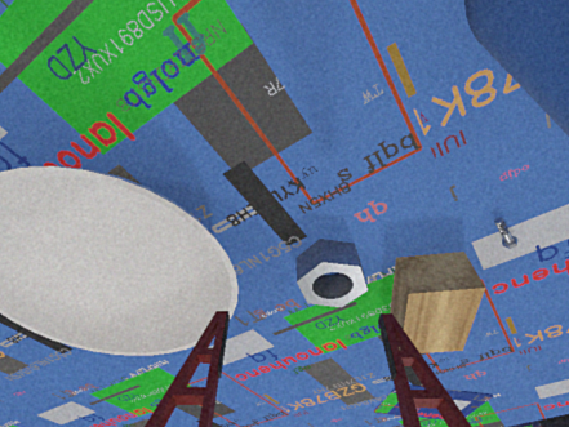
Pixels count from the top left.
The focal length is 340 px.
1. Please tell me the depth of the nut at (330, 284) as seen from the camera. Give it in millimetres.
Around 188 millimetres.
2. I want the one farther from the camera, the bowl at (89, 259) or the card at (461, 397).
Looks like the card.
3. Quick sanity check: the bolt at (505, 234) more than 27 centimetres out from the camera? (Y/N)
N.
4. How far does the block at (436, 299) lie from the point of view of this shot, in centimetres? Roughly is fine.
17 centimetres.
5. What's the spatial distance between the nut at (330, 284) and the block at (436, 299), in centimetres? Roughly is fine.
Approximately 5 centimetres.
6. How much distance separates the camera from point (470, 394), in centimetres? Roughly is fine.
It's about 28 centimetres away.
